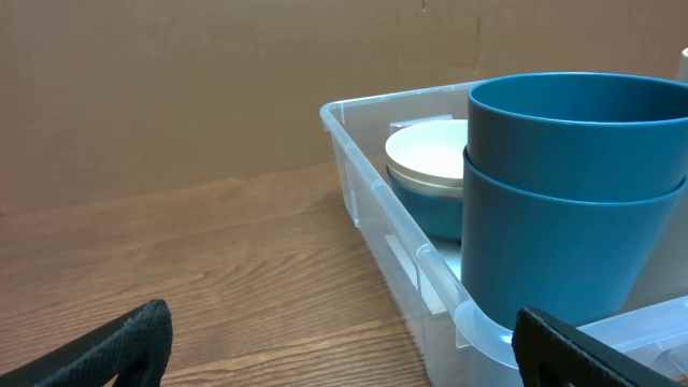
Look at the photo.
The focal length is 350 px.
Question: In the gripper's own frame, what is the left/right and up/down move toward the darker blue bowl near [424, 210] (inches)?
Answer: 3.2in right, 3.9in down.

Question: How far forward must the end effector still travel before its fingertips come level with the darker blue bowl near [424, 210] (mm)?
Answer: 245mm.

